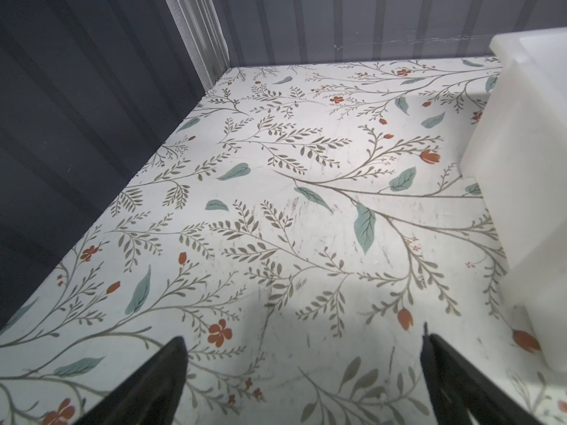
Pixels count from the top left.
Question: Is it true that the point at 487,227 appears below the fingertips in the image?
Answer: No.

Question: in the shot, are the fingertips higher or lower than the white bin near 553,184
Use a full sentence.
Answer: In the shot, the fingertips appear lower than the white bin near 553,184.

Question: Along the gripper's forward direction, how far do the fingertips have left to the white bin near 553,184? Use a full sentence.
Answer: In the pointing direction, the distance still to close between the jaws and the white bin near 553,184 is 3.5 cm.

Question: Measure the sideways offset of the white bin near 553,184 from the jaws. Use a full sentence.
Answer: I need to move sideways to line up with the white bin near 553,184, and the move is 10.9 cm to the right.

